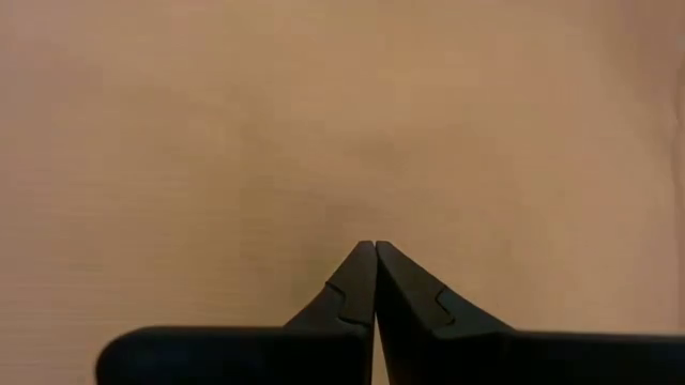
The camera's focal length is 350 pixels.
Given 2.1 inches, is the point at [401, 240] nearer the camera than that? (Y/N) N.
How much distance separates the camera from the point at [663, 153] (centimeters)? Approximately 16 centimeters.
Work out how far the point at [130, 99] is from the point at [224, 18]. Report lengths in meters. Approximately 0.05 meters.
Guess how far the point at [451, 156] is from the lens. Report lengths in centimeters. Approximately 14 centimeters.
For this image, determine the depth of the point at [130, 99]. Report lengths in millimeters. Approximately 124 millimeters.
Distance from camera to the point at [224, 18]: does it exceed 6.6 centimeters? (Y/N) Y.
